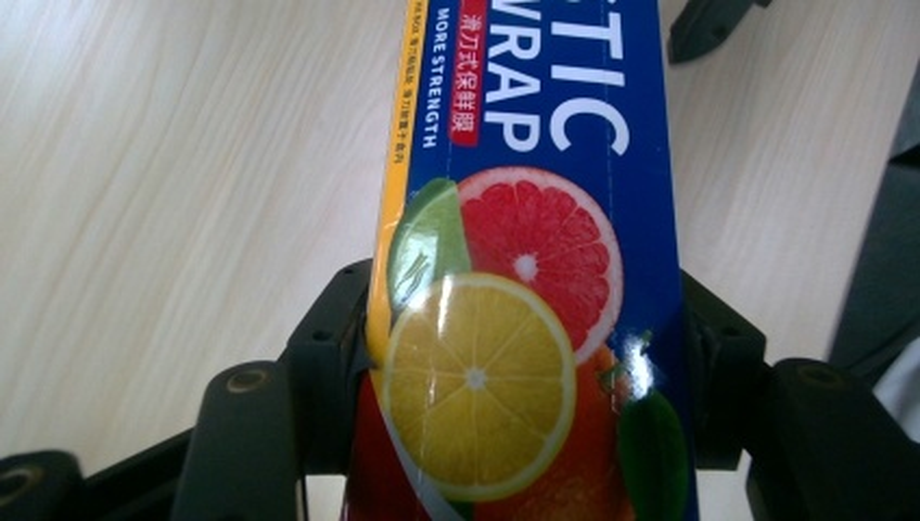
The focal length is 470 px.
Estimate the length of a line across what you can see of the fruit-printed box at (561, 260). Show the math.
True size: about 5.3 cm
Edge pixels: (376, 260), (675, 260)
Apparent size = 675 - 376 = 299 px
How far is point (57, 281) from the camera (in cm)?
23.1
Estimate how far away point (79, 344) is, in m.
0.229
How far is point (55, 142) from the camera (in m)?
0.237
